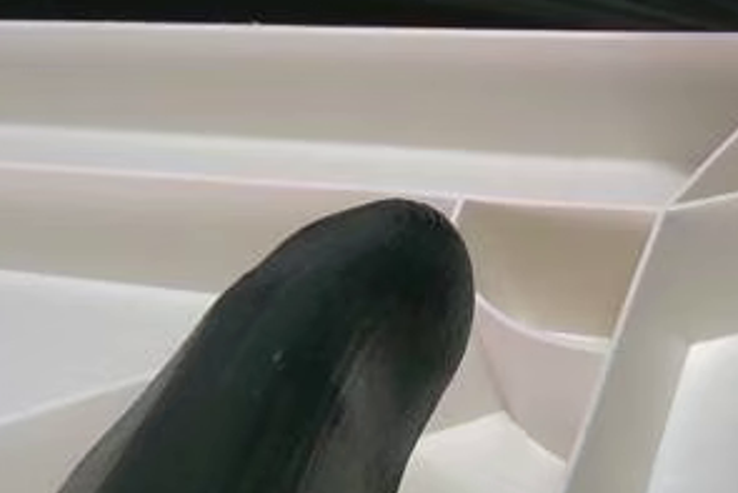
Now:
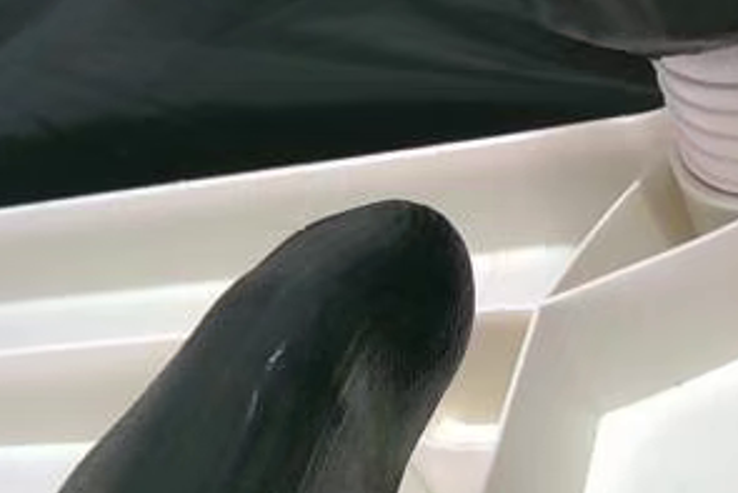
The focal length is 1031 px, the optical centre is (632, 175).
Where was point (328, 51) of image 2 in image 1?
out of view
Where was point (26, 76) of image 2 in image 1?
out of view
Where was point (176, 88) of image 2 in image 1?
out of view
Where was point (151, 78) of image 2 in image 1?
out of view
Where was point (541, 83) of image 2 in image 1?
out of view
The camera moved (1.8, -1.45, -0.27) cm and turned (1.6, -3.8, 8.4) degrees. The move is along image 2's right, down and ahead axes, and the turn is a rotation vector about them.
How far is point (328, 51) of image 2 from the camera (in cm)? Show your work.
In image 1: out of view, so can't triangulate
Estimated depth: about 35.6 cm
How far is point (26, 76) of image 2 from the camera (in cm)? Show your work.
In image 1: out of view, so can't triangulate
Estimated depth: about 40.6 cm
